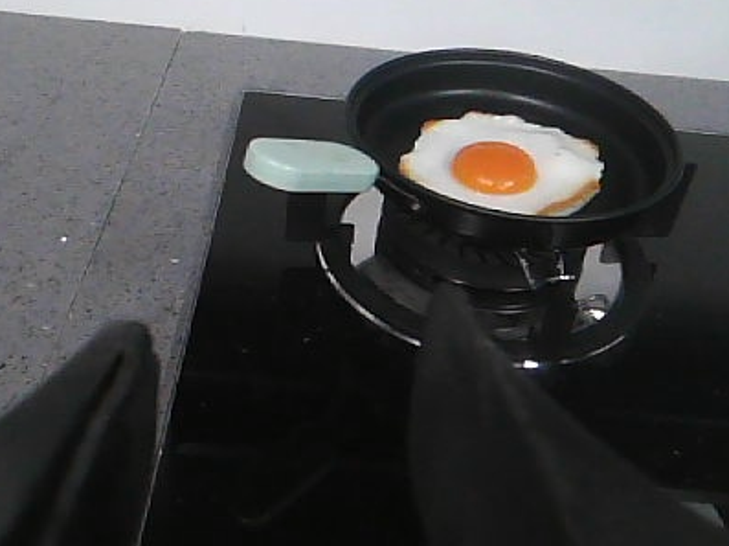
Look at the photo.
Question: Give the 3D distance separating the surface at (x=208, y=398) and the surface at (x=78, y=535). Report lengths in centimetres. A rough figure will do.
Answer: I get 32 cm.

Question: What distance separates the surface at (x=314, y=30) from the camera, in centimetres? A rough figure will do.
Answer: The depth is 70 cm.

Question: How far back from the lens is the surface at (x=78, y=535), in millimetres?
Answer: Roughly 87 mm.

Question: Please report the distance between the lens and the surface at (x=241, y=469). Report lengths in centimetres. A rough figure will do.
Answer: I'd estimate 38 cm.

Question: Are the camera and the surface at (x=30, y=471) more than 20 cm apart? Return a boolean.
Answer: False

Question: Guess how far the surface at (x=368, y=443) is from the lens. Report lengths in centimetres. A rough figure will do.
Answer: Somewhere near 40 cm.

